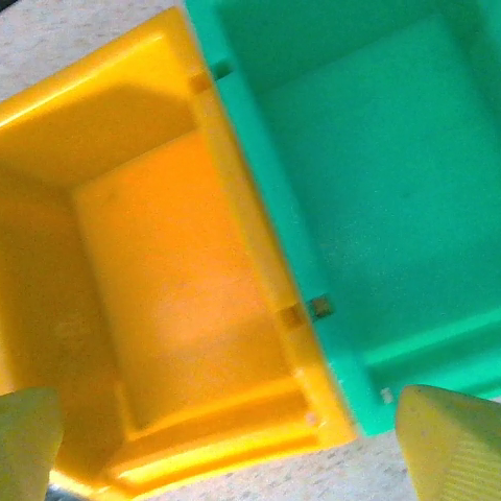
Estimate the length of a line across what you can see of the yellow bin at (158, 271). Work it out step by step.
Real span ≈ 17.7 cm
Edge pixels: (40, 82), (200, 476)
Apparent span = √((200 − 40)² + (476 − 82)²) = 425 px
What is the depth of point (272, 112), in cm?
21.7
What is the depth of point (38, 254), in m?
0.193
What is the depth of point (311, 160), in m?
0.210
